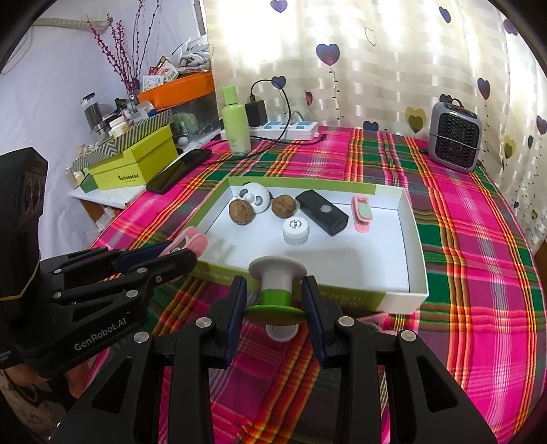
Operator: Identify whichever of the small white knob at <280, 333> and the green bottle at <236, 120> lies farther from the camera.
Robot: the green bottle
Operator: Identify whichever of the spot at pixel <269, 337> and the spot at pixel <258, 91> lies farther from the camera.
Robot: the spot at pixel <258, 91>
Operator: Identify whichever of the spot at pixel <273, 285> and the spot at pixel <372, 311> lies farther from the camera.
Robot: the spot at pixel <372, 311>
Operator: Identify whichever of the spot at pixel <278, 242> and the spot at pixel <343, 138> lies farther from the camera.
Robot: the spot at pixel <343, 138>
